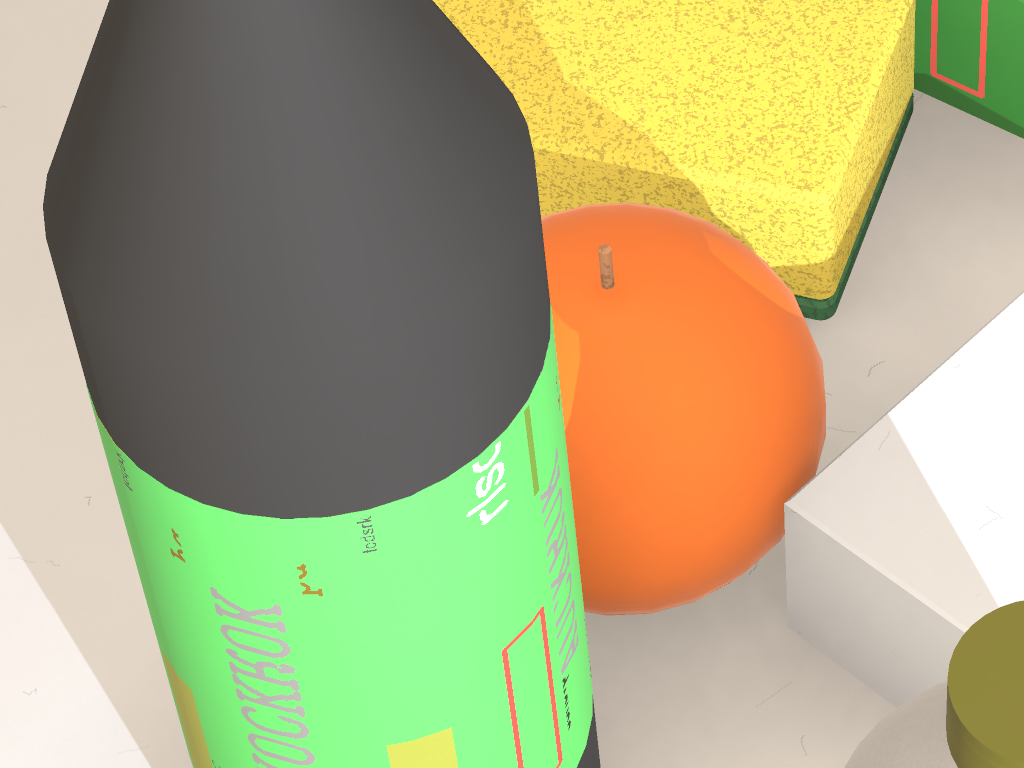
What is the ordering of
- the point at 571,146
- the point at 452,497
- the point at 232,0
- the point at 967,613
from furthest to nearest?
1. the point at 571,146
2. the point at 967,613
3. the point at 452,497
4. the point at 232,0

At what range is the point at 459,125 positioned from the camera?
0.51 m

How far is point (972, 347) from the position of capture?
0.68 m

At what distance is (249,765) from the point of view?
0.60 metres

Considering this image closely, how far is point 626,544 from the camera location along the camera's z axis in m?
0.65

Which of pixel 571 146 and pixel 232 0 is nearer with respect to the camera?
pixel 232 0

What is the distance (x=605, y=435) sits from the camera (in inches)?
25.36

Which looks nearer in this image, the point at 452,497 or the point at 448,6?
the point at 452,497

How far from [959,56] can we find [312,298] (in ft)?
0.99

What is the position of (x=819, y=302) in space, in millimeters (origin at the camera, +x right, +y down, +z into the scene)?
(66, -18, 739)

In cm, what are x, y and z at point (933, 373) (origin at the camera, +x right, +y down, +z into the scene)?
(8.3, -0.2, 67.7)

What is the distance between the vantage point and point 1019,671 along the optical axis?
1.662ft

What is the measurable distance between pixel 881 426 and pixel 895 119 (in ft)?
0.37

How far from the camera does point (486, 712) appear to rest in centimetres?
58.7

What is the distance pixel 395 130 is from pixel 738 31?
262 millimetres

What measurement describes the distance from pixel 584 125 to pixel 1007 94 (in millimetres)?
101

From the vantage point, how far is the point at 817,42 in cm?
74.1
